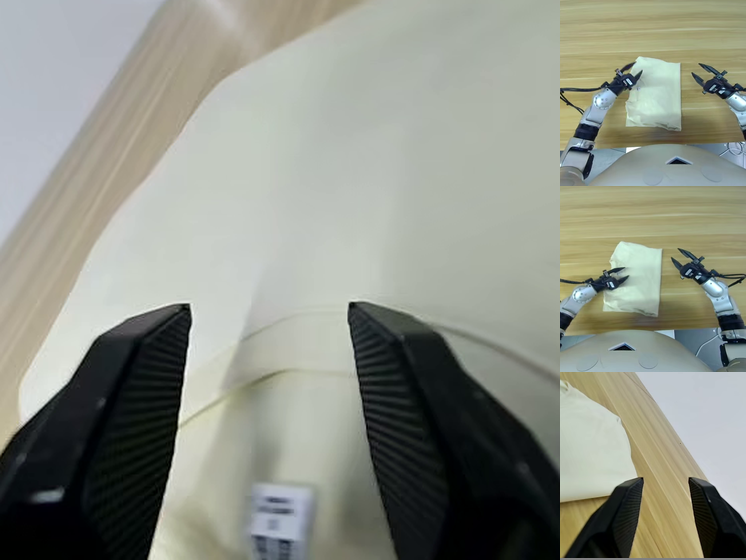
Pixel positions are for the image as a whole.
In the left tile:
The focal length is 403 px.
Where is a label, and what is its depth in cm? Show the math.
Location: (278, 513)
Edge pixels: (249, 522), (310, 522)
Apparent size = 310 - 249 = 61 px
Actual size ~ 1.5 cm
Distance from the camera = focal length * actual size / apparent size = 403 * 1.5 / 61 = 9.9 cm
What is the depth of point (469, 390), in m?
0.061
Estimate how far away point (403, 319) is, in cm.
7.9
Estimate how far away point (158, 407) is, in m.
0.077
